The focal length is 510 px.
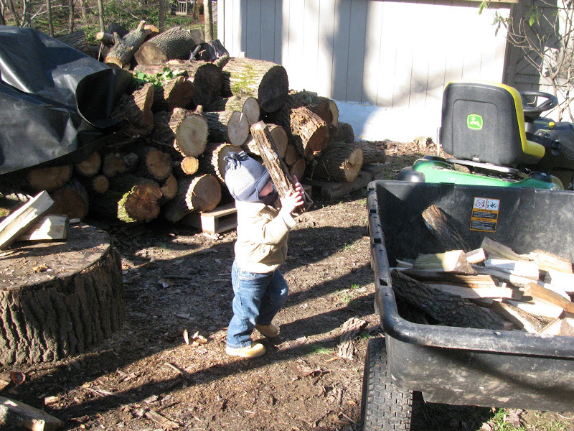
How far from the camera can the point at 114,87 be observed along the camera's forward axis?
4512 millimetres

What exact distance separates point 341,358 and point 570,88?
22.3 feet

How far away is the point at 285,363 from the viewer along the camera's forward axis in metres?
3.04

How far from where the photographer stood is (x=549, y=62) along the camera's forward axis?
808cm

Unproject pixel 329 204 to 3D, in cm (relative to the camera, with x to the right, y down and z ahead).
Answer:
(50, -13, 597)

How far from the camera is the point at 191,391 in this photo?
2.75 meters

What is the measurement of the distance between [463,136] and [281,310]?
198 centimetres

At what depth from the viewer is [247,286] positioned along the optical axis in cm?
289

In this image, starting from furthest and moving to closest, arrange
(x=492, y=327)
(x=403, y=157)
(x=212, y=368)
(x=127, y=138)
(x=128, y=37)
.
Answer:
1. (x=403, y=157)
2. (x=128, y=37)
3. (x=127, y=138)
4. (x=212, y=368)
5. (x=492, y=327)

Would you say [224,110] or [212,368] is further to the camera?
[224,110]

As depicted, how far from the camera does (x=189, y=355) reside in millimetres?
3078

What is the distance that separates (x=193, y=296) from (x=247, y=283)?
3.46 feet

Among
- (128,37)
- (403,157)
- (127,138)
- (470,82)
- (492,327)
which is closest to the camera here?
(492,327)

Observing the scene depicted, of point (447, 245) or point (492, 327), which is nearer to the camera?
point (492, 327)

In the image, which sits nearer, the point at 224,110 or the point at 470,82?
the point at 470,82

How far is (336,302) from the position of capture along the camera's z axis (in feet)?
12.4

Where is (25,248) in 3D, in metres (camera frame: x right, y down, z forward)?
(-1.61, 0.20, 3.10)

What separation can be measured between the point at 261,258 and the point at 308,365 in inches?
29.4

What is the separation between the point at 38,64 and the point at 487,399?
406 cm

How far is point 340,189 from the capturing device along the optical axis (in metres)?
6.11

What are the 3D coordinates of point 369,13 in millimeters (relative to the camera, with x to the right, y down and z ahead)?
(1346, -3309, 8281)

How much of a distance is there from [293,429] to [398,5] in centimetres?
730

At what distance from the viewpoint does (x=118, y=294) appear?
3.27 meters
